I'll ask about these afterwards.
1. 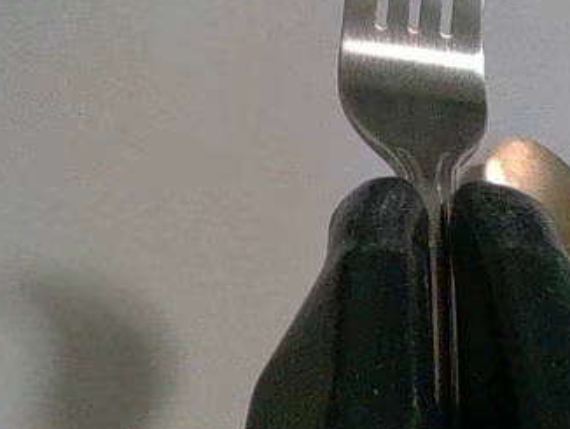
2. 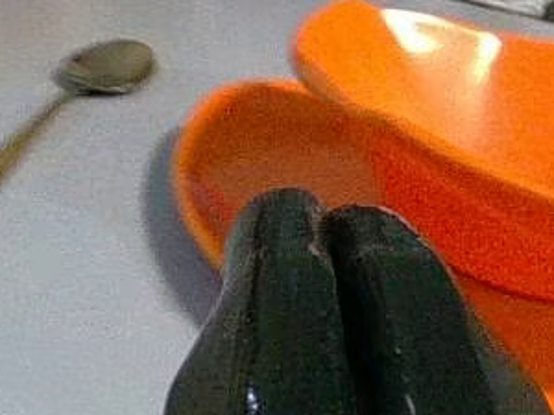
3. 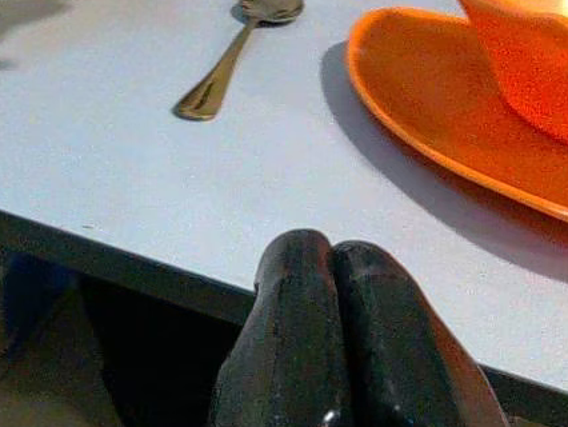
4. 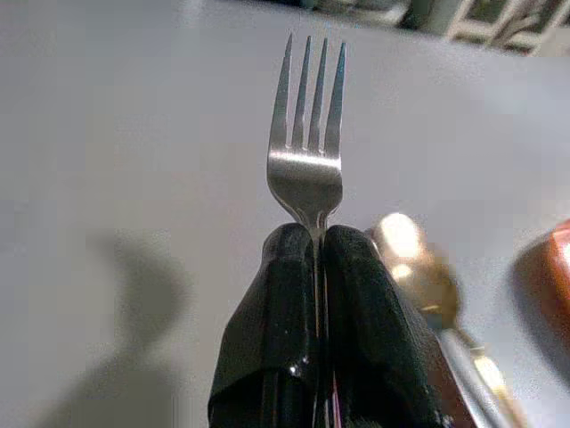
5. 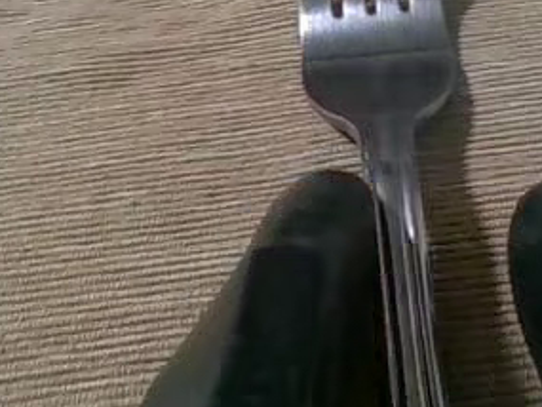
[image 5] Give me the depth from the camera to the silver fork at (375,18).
Roughly 5.2 inches from the viewpoint.

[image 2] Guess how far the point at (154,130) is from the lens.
12.6 inches.

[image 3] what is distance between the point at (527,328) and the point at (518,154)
I get 3.9 inches.

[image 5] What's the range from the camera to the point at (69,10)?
Depth: 5.9 inches.

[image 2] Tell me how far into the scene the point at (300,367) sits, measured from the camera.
It's roughly 2.5 inches from the lens.

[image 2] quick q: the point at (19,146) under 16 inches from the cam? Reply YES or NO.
YES

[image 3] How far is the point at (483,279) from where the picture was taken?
Looks like 7.0 inches.

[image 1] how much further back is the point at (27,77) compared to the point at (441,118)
It's 5.3 inches farther away.

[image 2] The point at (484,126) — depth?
It's roughly 12.5 inches from the lens.

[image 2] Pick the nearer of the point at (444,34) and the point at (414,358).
the point at (414,358)

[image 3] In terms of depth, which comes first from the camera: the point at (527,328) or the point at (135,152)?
Pretty sure it's the point at (527,328).

